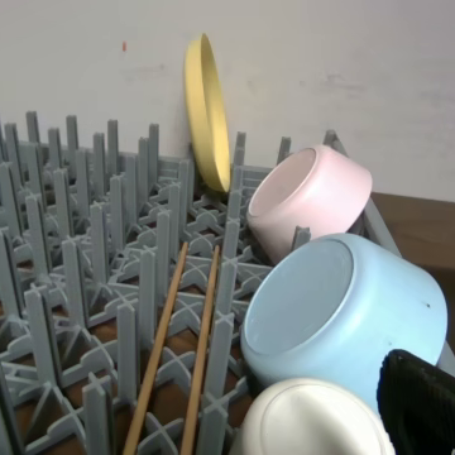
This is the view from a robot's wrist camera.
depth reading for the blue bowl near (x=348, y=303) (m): 0.202
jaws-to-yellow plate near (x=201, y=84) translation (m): right: 0.020, up: 0.021, forward: 0.364
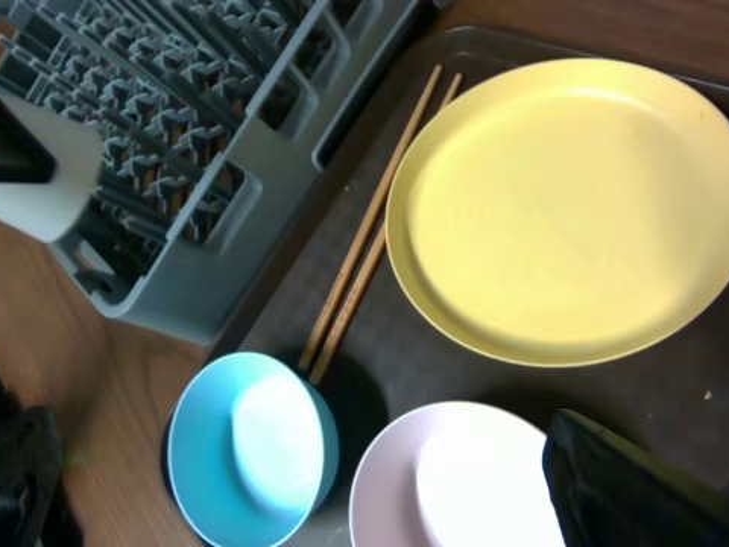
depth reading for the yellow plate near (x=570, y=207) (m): 0.289
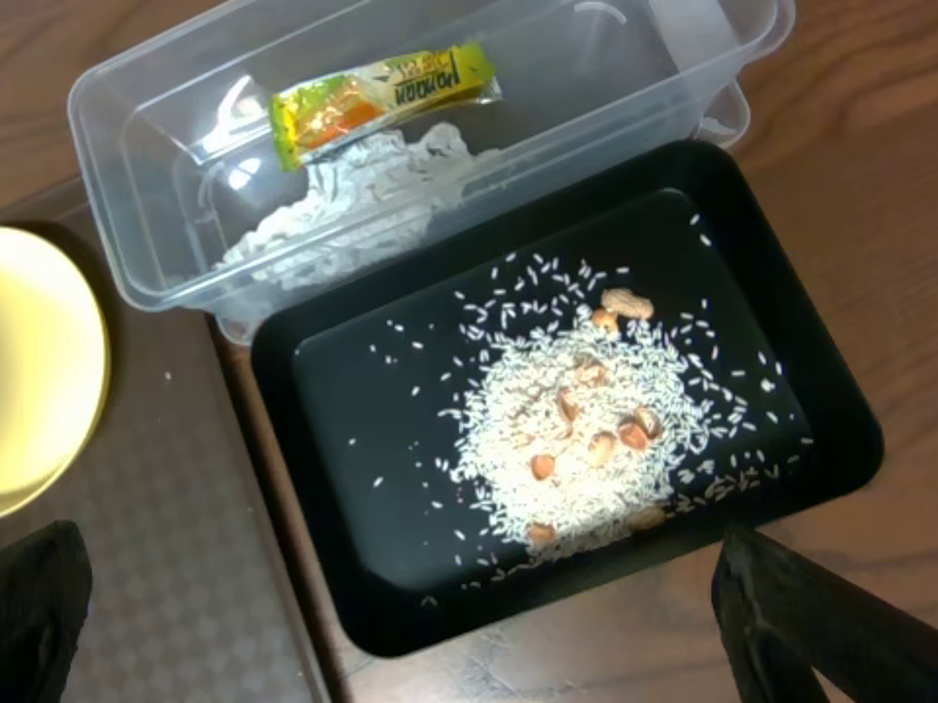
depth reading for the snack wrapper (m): 0.366
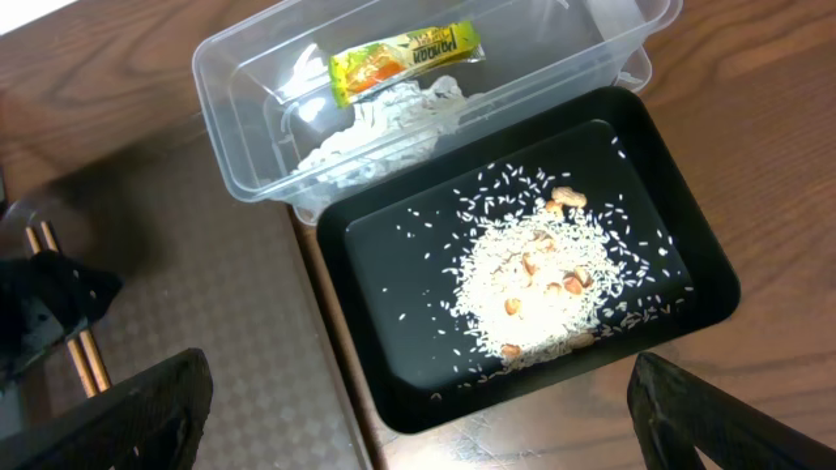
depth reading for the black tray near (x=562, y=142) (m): 0.358
